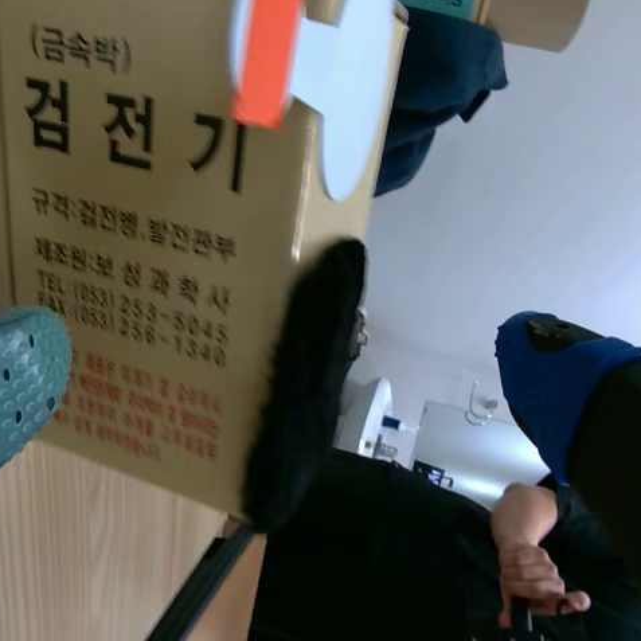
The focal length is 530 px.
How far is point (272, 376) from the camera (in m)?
0.158
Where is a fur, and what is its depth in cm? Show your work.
Pixel: (311, 386)
Opposite edges: (269, 531), (341, 240)
Size in the image = √((341 - 269)² + (531 - 240)²) = 300 px
Physical size ≈ 10.1 cm
Distance from the camera = focal length × physical size / size in the image = 530 × 10.1 / 300 = 17.8 cm
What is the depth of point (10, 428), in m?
0.092
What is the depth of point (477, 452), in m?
2.540
